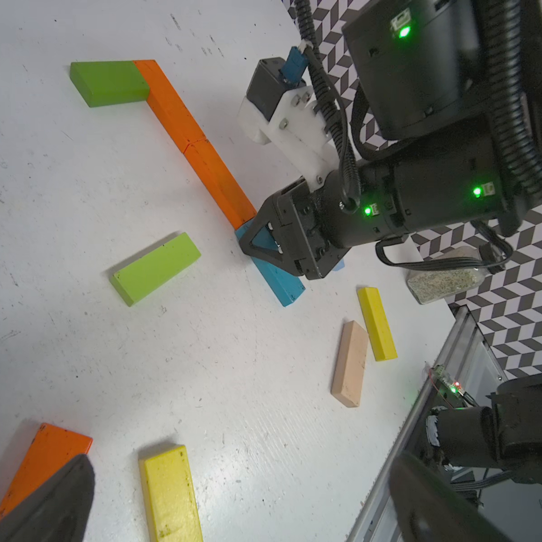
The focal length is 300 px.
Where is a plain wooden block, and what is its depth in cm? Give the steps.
Pixel: (354, 337)
Endpoints: (344, 404), (356, 322)
Span in the image = √((356 - 344)² + (404 - 322)²) = 83 px
True span ≈ 9.1 cm
Depth = focal length · true span / span in the image = 300 · 9.1 / 83 = 32.9 cm
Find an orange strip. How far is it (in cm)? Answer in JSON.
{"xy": [56, 445], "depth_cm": 16.8}
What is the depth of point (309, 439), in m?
0.282
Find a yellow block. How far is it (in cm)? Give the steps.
Pixel: (168, 484)
Endpoints: (145, 501), (193, 493)
Span in the image = √((193 - 145)² + (501 - 493)²) = 49 px
True span ≈ 3.1 cm
Depth = focal length · true span / span in the image = 300 · 3.1 / 49 = 19.0 cm
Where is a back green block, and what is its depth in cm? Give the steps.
Pixel: (141, 277)
Endpoints: (146, 254), (165, 282)
Span in the image = √((165 - 146)² + (282 - 254)²) = 34 px
True span ≈ 2.6 cm
Depth = focal length · true span / span in the image = 300 · 2.6 / 34 = 22.9 cm
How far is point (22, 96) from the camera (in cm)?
23.5
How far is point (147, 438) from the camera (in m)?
0.206
